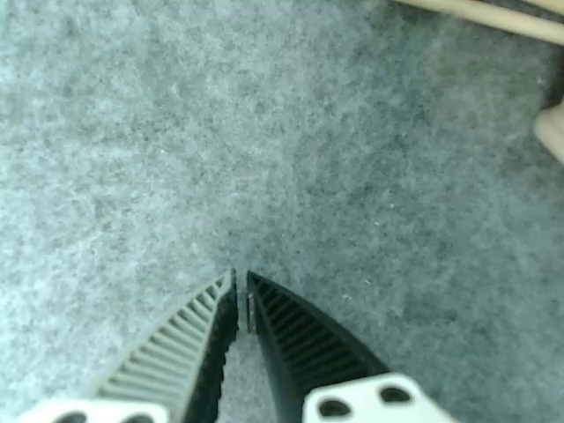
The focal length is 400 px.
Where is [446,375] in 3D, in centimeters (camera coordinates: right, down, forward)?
(5.4, 5.3, 13.0)

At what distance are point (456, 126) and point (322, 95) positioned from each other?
44 mm

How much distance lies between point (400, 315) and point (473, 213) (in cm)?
4.1

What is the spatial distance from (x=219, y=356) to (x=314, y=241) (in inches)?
1.80

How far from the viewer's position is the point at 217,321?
0.099 metres

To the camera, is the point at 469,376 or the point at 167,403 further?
the point at 469,376

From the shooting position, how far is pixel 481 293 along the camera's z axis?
130mm

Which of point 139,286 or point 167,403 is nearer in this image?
point 167,403

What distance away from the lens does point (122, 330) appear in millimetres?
124

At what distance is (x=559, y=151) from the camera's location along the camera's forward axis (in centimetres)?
12.1

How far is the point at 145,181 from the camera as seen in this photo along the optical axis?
0.124 m

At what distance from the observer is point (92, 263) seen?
123 millimetres

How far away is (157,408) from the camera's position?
0.233 feet

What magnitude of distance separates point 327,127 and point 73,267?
0.090 metres

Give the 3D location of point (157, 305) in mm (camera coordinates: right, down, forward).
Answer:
(-38, 29, 124)

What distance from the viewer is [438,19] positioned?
0.416ft

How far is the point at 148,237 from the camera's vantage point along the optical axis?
0.406ft

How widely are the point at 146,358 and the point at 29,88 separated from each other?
3.58 inches

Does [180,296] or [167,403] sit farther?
[180,296]

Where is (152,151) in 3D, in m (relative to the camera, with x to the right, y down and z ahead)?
(-0.039, -0.019, 0.124)

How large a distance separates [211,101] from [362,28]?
5.3 cm
